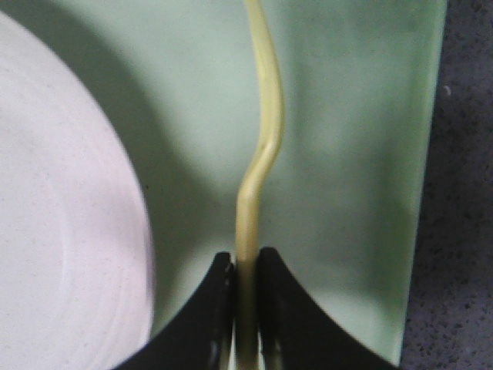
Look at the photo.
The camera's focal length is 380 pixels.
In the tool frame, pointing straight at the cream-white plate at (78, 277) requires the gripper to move down.
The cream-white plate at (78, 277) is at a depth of 15 cm.
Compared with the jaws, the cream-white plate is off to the left.
